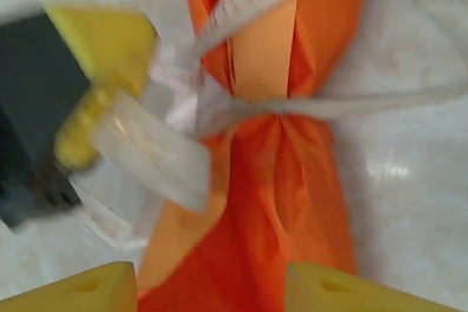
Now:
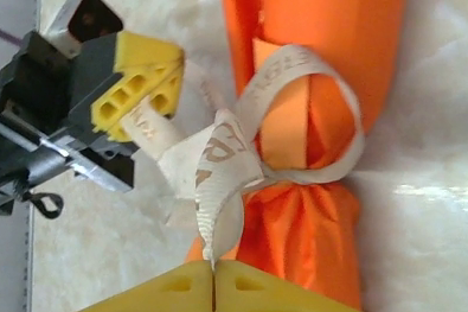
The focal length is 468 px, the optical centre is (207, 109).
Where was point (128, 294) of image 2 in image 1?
on the gripper
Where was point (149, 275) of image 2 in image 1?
[83, 265]
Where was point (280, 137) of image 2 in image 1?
[257, 64]
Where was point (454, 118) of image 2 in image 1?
[427, 31]
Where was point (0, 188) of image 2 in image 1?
moved
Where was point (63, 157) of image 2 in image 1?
moved
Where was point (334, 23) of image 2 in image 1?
out of view
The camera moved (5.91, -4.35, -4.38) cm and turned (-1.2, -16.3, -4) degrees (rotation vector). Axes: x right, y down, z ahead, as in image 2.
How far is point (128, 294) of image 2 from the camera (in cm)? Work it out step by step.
Match in image 1: it moves with the camera, so can't triangulate
Depth ≈ 7.6 cm
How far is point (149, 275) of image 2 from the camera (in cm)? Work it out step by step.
Match in image 1: (83, 265)
Lens distortion: small
Corrected for the turn = (83, 265) rotated by (1.2, 16.3, 4) degrees = (209, 245)
Disparity in x = 209 - 149 = 60 px
Pixels from centre = 209 - 207 = 2 px
Depth = (focal length * move right - pixels from centre * move ahead) / disparity = (468 * 5.91 - 2 * (-4.38)) / 60 = (2765.88 - (-8.76)) / 60 = 2774.64 / 60 = 46.2 cm
